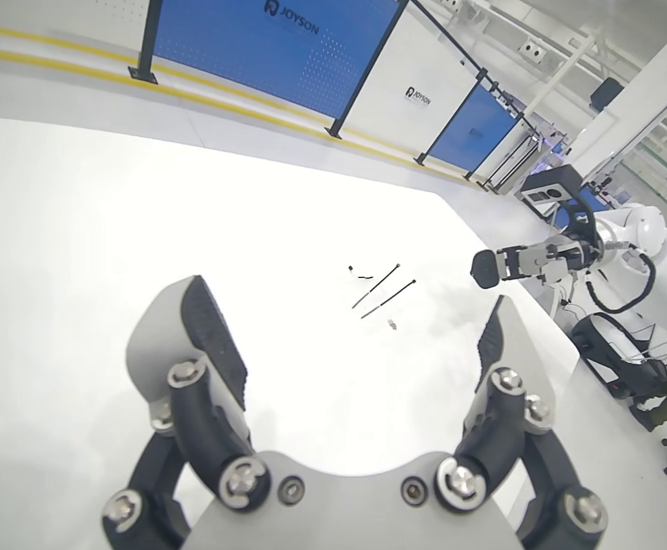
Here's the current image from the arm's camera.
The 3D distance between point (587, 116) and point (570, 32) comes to 1.27 m.
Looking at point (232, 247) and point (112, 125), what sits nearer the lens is point (232, 247).
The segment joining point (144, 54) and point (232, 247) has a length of 1.91 m.
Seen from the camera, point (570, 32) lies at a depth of 3.89 m.
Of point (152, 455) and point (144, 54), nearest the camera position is point (152, 455).
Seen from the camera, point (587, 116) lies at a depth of 4.02 m.
